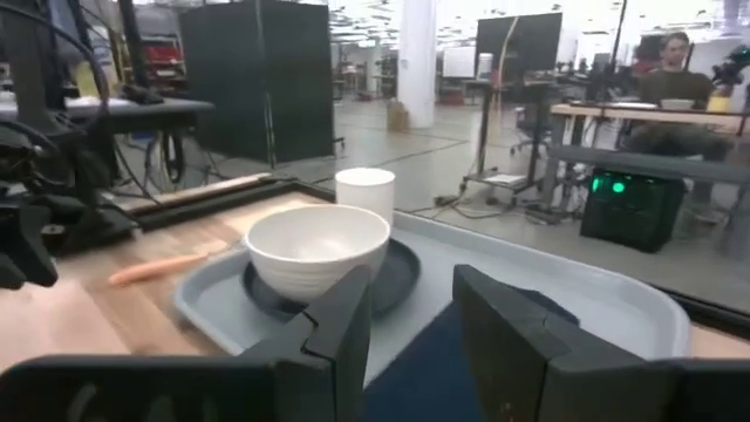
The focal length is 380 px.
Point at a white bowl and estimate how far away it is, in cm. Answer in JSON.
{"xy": [311, 240], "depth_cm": 45.5}
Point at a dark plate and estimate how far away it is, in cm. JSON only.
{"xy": [396, 277], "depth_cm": 43.7}
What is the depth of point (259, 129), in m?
4.07
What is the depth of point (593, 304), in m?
0.41
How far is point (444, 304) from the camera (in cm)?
41.3
